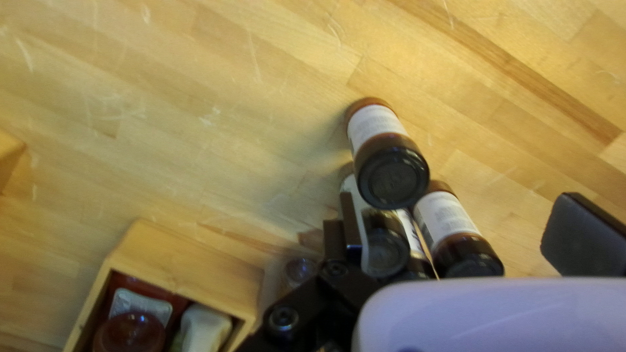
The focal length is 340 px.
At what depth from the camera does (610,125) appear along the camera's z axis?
305 millimetres

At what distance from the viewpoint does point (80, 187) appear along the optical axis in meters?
0.336

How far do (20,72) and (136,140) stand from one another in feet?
0.331

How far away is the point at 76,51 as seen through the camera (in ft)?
0.901

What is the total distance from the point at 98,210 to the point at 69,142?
0.074 metres

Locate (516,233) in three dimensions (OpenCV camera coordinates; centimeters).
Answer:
(21.7, 5.4, 36.2)

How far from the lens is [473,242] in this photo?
0.826 feet

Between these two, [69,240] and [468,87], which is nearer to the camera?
[468,87]

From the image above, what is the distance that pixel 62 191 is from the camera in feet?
1.111

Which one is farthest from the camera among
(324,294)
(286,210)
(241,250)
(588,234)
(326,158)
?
(241,250)

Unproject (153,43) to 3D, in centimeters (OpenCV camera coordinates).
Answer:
(-12.5, -11.0, 27.2)

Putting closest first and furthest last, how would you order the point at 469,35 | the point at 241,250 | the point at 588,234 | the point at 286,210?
the point at 588,234, the point at 469,35, the point at 286,210, the point at 241,250

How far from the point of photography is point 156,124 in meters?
0.304

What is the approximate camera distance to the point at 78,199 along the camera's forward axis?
34.3 cm

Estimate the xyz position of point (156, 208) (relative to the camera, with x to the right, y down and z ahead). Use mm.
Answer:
(-157, 27, 348)

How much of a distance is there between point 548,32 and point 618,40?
0.058m

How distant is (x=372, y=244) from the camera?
233 millimetres

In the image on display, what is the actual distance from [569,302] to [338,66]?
0.790 ft

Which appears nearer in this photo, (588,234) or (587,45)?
(588,234)

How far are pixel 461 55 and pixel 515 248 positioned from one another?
0.731ft

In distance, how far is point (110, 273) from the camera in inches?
12.16

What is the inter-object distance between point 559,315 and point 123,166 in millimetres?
344

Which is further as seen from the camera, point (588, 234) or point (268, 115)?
point (268, 115)
